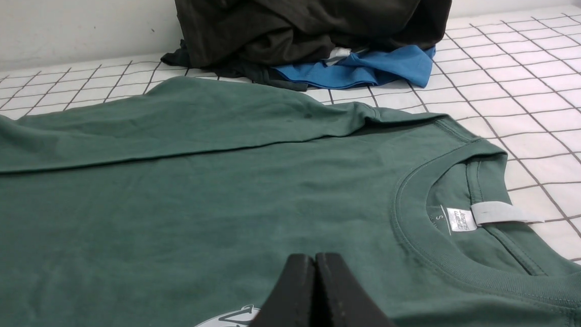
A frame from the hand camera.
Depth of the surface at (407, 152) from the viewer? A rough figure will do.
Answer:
43 cm
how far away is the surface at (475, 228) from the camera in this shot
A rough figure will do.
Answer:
34 cm
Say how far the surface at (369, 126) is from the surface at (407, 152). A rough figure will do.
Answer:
6 cm
